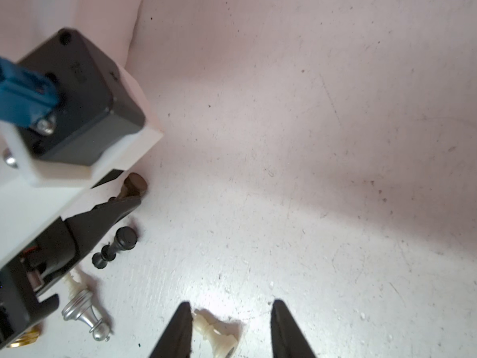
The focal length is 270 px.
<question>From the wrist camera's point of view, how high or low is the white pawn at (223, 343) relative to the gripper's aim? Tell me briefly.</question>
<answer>About 10.6 centimetres down.</answer>
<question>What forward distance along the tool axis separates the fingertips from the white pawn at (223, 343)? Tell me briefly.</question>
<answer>Still 5.5 centimetres.</answer>
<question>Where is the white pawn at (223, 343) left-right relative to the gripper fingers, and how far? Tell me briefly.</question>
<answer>0.8 centimetres to the left, roughly.</answer>
